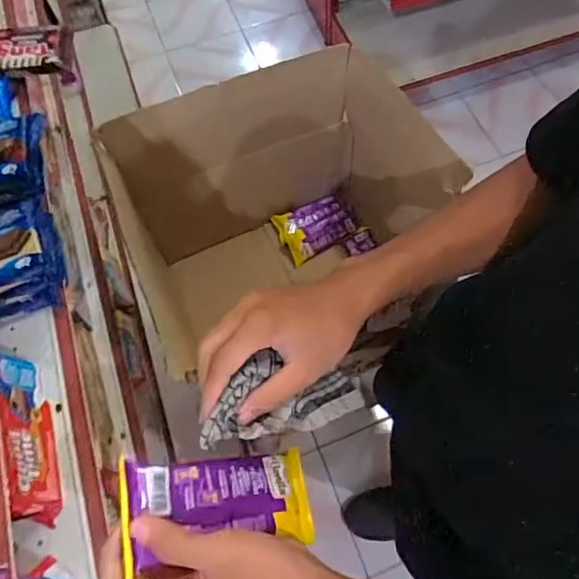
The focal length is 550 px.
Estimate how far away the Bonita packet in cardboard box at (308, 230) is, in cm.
116.3
